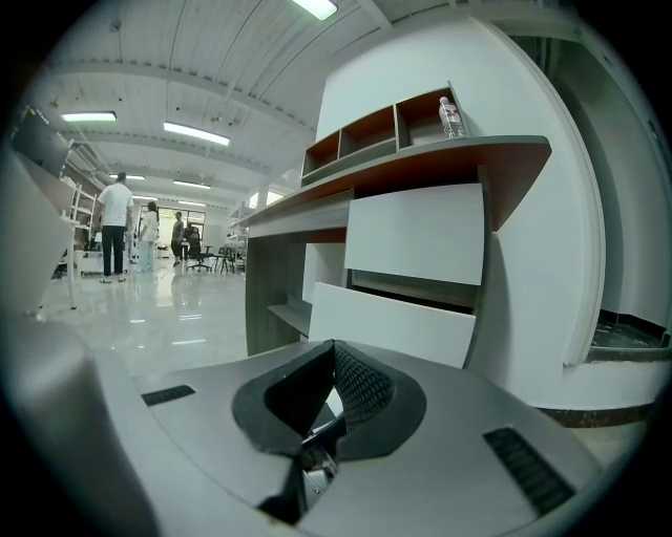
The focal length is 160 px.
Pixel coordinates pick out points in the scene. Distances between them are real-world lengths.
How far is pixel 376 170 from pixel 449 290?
201 millimetres

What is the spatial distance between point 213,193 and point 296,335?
4836 mm

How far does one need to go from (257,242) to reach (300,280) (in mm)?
339

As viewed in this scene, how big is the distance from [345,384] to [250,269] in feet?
2.473

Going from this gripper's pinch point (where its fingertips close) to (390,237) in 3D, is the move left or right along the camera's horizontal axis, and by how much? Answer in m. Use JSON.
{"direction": "right", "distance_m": 0.083}

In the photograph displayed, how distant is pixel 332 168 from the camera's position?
0.752 metres

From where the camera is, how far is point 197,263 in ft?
11.081

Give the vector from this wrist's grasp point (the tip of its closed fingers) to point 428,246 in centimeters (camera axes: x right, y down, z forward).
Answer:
(12.2, -7.5, 7.4)

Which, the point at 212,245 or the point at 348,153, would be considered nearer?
the point at 348,153

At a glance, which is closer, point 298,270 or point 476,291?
point 476,291

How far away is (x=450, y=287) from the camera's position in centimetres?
18.1

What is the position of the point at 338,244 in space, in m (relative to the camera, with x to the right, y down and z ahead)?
(0.013, -0.105, 0.847)

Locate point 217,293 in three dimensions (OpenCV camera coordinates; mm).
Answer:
(-1556, 379, 1788)

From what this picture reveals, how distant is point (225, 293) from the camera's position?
6.038ft

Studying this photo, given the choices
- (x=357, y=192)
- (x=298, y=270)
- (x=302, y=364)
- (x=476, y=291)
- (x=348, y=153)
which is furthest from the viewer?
(x=298, y=270)

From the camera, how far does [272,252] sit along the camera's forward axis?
788 millimetres

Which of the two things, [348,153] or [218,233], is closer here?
[348,153]

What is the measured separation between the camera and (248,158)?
312.3 centimetres

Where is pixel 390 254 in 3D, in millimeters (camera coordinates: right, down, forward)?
(76, -14, 216)

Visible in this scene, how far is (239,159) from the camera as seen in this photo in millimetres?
3074

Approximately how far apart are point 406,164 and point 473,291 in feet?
0.619

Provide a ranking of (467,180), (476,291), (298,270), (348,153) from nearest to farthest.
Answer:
1. (476,291)
2. (467,180)
3. (348,153)
4. (298,270)

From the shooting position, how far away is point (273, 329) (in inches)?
32.31

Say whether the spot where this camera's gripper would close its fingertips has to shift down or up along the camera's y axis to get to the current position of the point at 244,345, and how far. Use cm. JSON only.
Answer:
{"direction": "down", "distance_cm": 43.2}

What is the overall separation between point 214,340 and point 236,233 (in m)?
3.812

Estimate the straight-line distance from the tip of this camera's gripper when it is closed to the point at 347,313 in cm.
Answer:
9.1

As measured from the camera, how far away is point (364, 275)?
0.901ft
